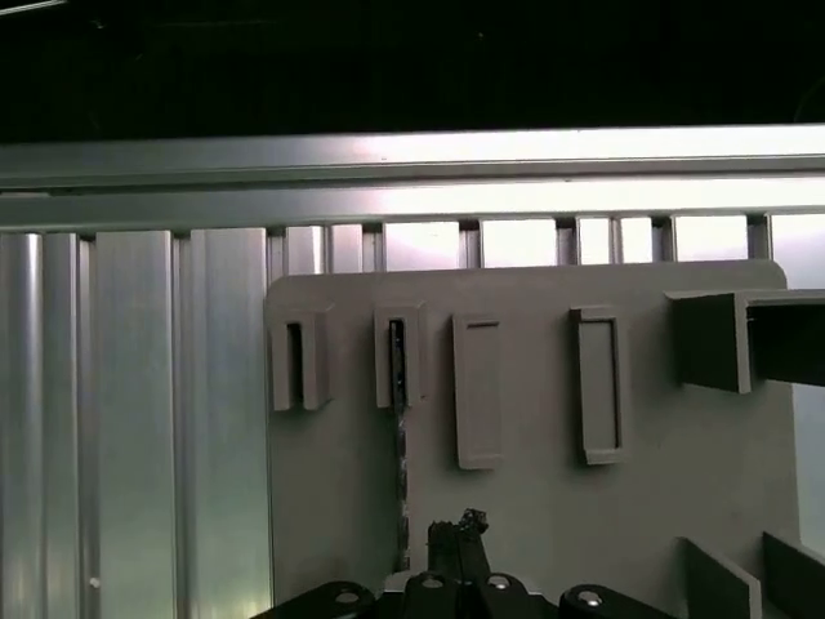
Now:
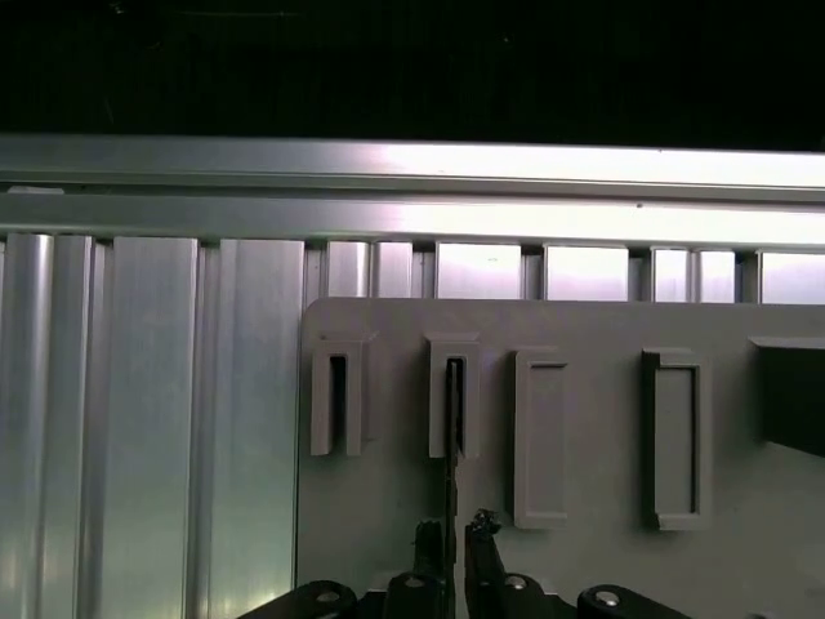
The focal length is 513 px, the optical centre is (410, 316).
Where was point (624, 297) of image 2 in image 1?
[554, 262]
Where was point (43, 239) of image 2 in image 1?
[32, 238]
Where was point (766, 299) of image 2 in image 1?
[681, 258]
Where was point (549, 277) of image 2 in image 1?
[485, 249]
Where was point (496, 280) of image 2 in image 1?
[438, 253]
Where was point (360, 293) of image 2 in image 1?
[317, 271]
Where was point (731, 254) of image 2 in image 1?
[648, 220]
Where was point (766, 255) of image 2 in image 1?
[679, 219]
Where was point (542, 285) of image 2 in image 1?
[480, 256]
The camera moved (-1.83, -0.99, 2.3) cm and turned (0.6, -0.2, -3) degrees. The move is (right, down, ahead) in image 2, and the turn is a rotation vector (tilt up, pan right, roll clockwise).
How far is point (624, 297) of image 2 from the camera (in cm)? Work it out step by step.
Same point in image 1: (554, 262)
Lens distortion: small
With the camera's turn undone = (554, 262) rotated by (-0.6, 0.2, 3) degrees = (558, 275)
Parallax in x = 558 - 624 = -66 px
Pixels from centre = 558 - 410 = 148 px
Depth = (focal length * move right - pixels from centre * move ahead) / parallax = (513 * (-1.83) - 148 * 2.3) / (-66) = (-938.79 - 340.4) / (-66) = -1279.19 / (-66) = 19.4 cm
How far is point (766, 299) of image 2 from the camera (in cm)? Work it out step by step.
Same point in image 1: (681, 258)
Lens distortion: small
With the camera's turn undone = (681, 258) rotated by (-0.6, 0.2, 3) degrees = (686, 278)
Parallax in x = 686 - 766 = -80 px
Pixels from centre = 686 - 410 = 276 px
Depth = (focal length * move right - pixels from centre * move ahead) / parallax = (513 * (-1.83) - 276 * 2.3) / (-80) = (-938.79 - 634.8) / (-80) = -1573.59 / (-80) = 19.7 cm
